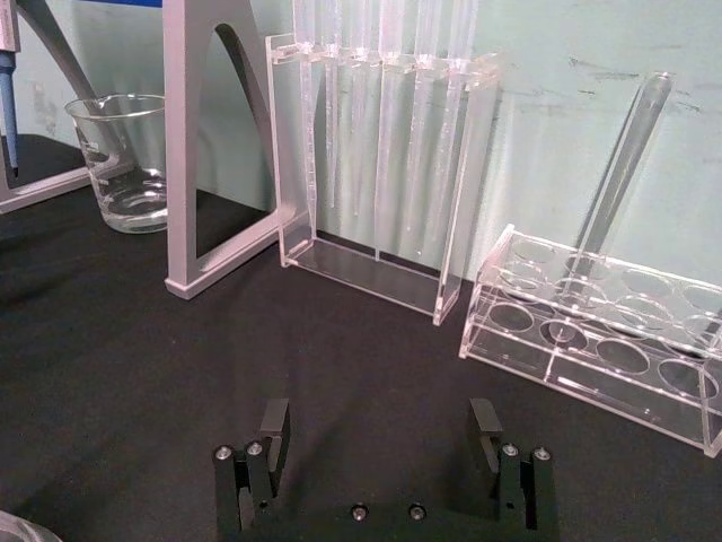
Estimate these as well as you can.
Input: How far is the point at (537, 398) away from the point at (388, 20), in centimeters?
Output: 25.6
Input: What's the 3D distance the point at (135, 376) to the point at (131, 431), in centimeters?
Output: 4.4
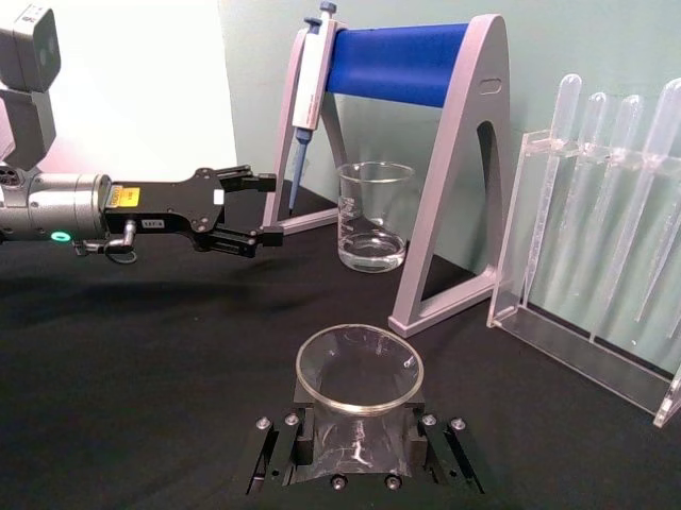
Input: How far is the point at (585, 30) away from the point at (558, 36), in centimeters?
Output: 2.3
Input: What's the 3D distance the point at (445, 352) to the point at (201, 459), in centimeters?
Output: 21.9
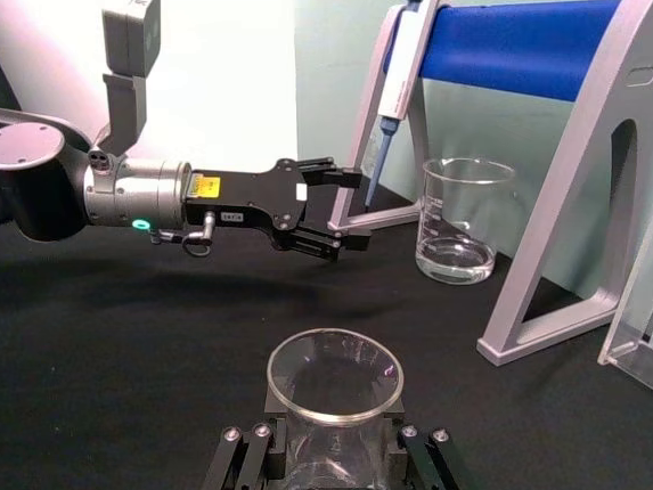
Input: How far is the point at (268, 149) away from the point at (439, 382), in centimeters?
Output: 87.5
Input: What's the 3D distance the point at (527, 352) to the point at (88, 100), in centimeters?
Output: 95.1
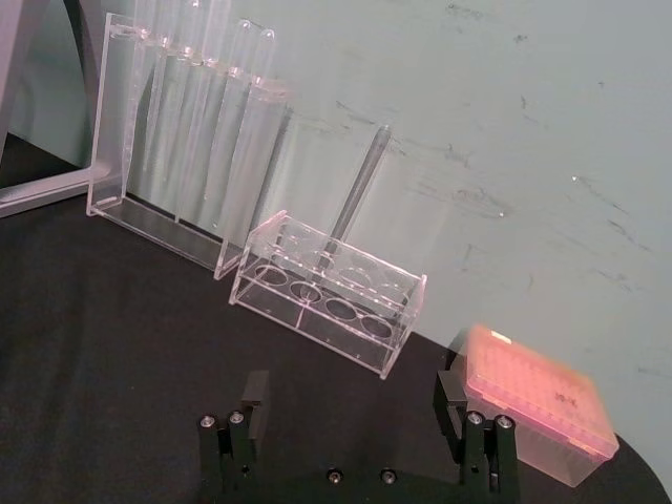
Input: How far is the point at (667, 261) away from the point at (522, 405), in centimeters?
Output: 17.7
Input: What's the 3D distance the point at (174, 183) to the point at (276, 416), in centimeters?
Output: 29.2
